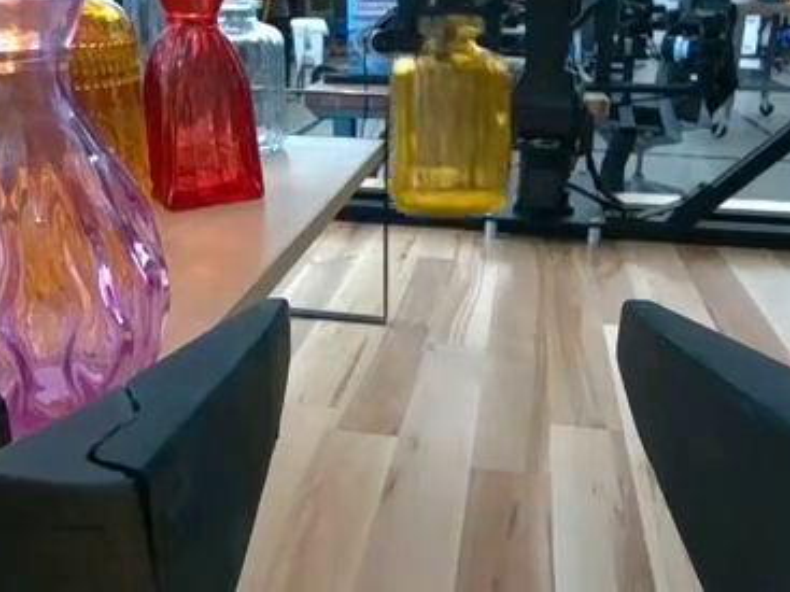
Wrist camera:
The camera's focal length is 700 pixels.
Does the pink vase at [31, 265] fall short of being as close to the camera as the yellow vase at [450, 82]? No
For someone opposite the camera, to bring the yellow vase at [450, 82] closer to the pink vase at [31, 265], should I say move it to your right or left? Right
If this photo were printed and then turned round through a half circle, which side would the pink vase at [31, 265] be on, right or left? Right
